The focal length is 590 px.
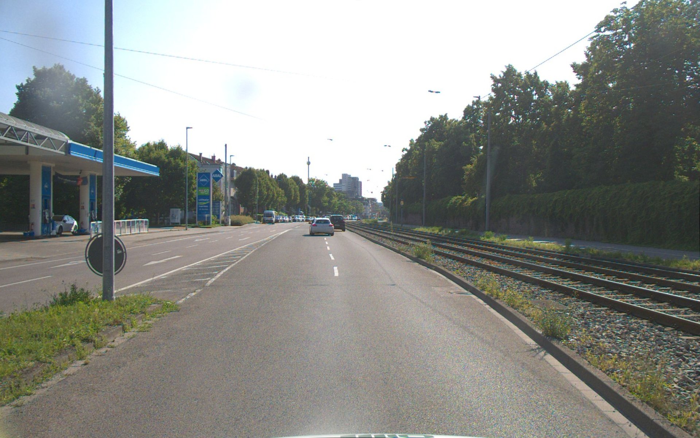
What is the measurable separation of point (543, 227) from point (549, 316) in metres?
35.9

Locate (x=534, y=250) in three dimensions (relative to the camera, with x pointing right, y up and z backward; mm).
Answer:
(8040, -1504, -26475)

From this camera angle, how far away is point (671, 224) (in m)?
26.2

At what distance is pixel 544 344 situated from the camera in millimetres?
7217

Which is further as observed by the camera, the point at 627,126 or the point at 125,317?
the point at 627,126

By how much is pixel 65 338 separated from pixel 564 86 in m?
51.5

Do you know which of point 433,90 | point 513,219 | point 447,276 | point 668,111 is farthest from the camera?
point 513,219

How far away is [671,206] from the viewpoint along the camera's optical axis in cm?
2618

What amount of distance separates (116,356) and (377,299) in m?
5.76

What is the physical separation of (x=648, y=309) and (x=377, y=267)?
9.29m

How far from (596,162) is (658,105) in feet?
15.4

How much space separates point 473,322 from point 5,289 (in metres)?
10.1

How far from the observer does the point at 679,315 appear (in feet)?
28.5

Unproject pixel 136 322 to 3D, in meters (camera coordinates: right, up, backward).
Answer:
(-2.98, -1.39, -8.00)

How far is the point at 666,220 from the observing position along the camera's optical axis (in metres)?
26.6

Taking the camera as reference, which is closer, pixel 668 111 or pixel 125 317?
pixel 125 317

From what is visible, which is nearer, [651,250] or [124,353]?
[124,353]

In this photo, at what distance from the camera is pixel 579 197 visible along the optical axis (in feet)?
117

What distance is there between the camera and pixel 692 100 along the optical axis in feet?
112

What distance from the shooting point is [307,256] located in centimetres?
2243

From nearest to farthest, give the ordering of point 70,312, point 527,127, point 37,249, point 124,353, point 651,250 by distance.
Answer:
point 124,353 → point 70,312 → point 651,250 → point 37,249 → point 527,127

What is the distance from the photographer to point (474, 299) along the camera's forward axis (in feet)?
36.7

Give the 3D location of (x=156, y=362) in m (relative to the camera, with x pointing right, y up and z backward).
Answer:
(-2.08, -1.46, -6.14)
